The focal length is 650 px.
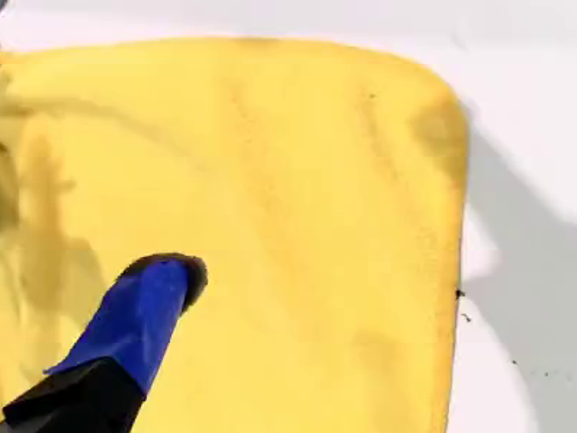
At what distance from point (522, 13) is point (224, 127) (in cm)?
12.0

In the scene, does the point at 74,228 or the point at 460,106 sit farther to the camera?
the point at 74,228

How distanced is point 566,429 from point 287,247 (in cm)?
11.6

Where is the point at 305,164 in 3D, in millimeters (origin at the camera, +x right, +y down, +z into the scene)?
(7, -20, 257)

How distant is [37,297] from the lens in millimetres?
349

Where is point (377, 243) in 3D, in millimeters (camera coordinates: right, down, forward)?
(33, 10, 251)

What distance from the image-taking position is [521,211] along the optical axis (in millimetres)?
225

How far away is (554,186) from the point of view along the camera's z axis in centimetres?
21.7

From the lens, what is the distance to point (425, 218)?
239mm

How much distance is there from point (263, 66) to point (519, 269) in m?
0.120

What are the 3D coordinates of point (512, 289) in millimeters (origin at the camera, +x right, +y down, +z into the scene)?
(76, 25, 233)

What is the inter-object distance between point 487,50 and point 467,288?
82 millimetres

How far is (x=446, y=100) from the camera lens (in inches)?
8.83

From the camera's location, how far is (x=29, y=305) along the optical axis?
1.155 feet

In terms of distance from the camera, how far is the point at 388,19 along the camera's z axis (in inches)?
9.05

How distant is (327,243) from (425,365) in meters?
0.057

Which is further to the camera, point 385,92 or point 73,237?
point 73,237

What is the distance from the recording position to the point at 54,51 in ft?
1.049

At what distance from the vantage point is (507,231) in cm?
23.0

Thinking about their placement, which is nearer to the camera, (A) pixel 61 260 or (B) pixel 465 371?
(B) pixel 465 371

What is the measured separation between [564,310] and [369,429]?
88 millimetres
